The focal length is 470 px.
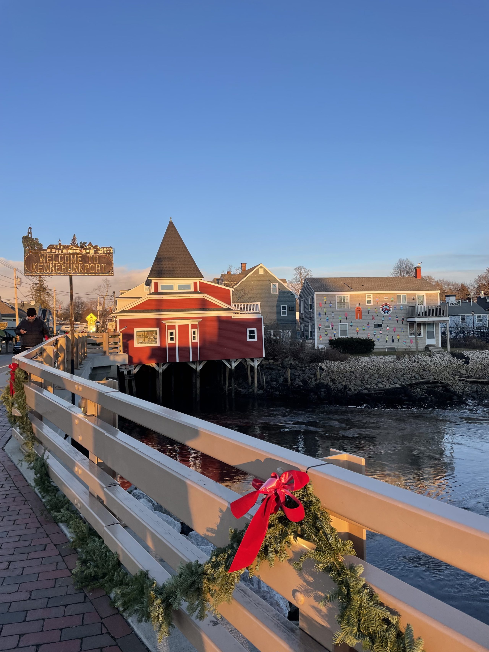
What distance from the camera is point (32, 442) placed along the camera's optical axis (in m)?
5.21

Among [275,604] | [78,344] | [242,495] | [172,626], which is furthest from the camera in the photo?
[78,344]

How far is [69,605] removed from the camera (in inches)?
109

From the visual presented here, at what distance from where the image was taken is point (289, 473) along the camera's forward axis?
1.31 m

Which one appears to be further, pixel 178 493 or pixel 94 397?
pixel 94 397

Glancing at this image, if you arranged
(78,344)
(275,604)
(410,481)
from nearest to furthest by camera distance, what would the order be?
(275,604), (410,481), (78,344)

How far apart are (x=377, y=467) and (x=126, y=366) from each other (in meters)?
18.7

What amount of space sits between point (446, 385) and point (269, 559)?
1240 inches

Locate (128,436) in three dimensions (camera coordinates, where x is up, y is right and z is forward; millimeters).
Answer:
(-663, -697, 2852)

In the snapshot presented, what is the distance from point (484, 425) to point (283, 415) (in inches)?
370

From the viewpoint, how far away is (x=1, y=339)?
37.1m

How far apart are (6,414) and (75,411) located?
6102mm

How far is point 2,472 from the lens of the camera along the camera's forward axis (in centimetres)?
557

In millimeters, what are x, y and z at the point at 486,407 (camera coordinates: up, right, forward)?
(-4426, 13106, 25750)

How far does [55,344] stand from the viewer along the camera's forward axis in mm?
10742

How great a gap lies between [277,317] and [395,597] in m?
45.3

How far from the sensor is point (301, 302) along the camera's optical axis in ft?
153

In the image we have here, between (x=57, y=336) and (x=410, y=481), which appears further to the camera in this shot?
(x=410, y=481)

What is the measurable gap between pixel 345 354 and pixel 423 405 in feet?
37.7

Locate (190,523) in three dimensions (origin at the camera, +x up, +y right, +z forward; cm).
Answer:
(-81, -22, 194)

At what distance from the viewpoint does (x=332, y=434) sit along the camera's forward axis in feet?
66.6

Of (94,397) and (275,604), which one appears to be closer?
(94,397)

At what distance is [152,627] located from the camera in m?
2.30
